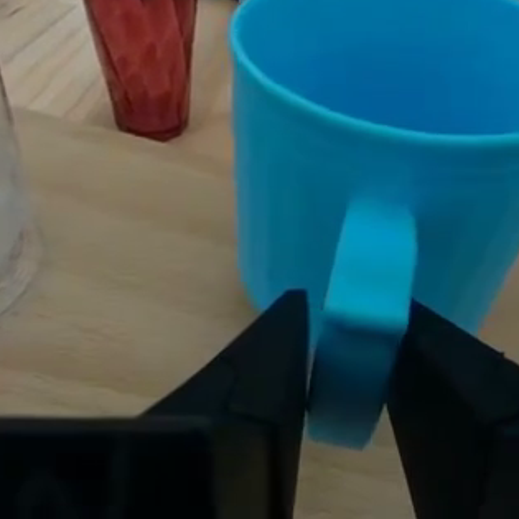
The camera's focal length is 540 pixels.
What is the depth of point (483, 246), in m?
0.12
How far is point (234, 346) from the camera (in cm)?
7.8
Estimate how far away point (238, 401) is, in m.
0.06
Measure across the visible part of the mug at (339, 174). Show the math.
Real size ~ 7.4 cm
Opposite edges: (235, 118), (510, 268)
Size in the image = sqrt((510 - 235)**2 + (268 - 118)**2) = 313 px
